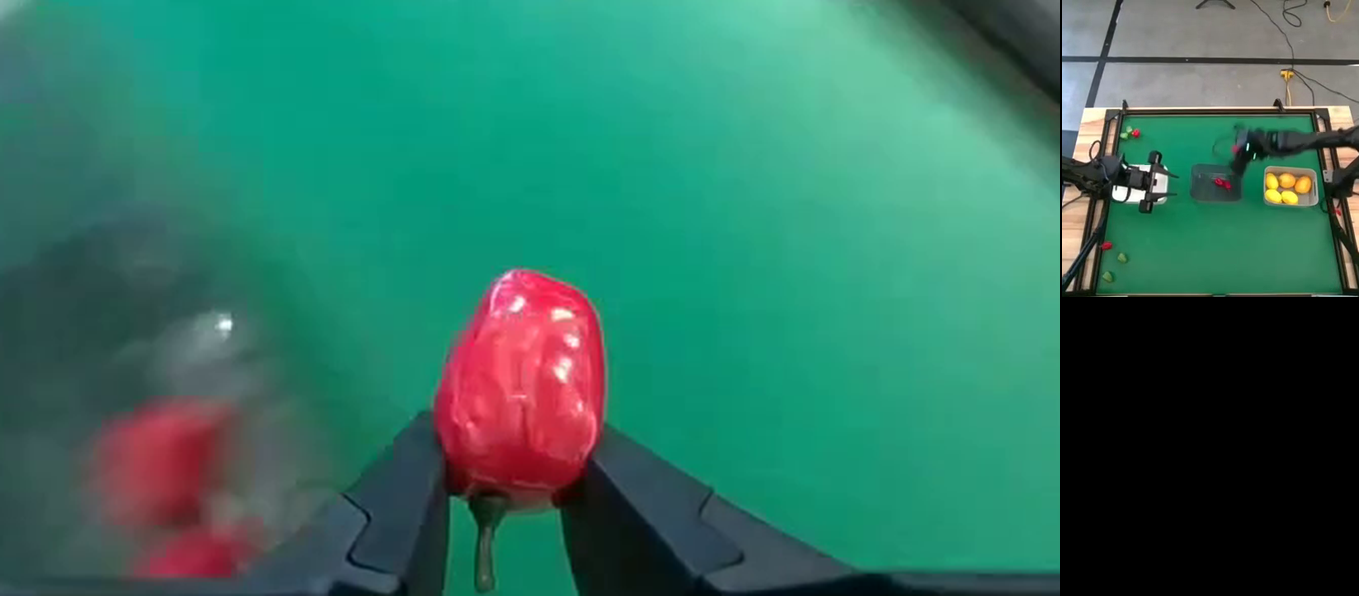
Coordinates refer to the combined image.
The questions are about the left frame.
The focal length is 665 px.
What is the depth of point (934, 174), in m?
0.241
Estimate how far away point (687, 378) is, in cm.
22.4
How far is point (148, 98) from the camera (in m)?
0.258
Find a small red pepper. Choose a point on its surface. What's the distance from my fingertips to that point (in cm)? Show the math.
Where the fingertips would meet: pixel (521, 450), depth ≈ 10.9 cm
Small red pepper: pixel (520, 386), depth ≈ 8.7 cm
Ahead = object depth - fingertip depth = 8.7 - 10.9 = -2.2 cm
Right of the fingertips ≈ -0.2 cm
Down from the fingertips ≈ -1.2 cm
Straight-line distance = √(ahead² + right² + down²) = √((-2.2)² + (-0.2)² + (-1.2)²) = 2.5 cm
